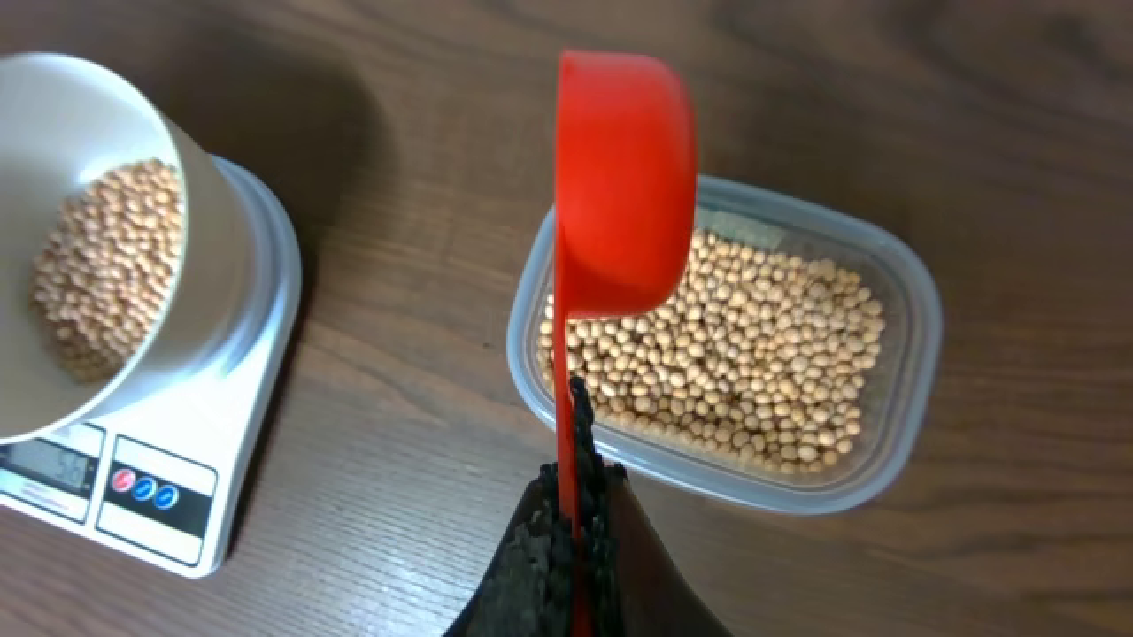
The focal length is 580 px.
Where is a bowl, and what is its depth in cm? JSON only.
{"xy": [84, 126], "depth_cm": 28.5}
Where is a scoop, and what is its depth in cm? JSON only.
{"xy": [627, 140], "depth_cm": 10.9}
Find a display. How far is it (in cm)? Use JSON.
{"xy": [38, 457], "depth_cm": 32.1}
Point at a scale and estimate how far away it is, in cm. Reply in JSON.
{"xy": [128, 478], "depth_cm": 31.0}
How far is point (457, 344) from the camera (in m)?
0.312
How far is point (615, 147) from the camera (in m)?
0.108
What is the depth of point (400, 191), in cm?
32.8
